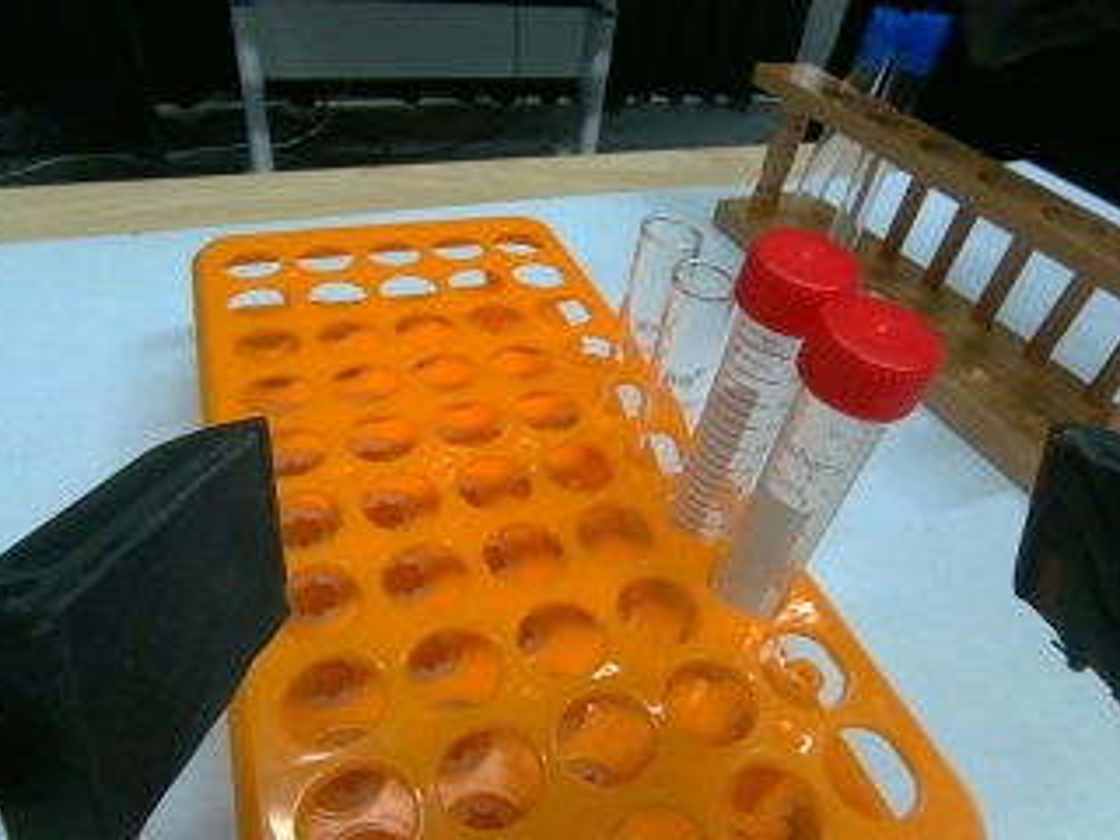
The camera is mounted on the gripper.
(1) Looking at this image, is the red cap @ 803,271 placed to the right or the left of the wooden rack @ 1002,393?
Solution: Left
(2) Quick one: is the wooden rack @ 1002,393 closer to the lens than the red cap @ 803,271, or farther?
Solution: Farther
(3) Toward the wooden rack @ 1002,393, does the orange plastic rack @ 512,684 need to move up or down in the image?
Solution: Up
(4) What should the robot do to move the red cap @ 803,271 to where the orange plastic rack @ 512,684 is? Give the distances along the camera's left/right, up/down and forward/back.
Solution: 5.2 cm left, 7.7 cm down and 1.1 cm forward
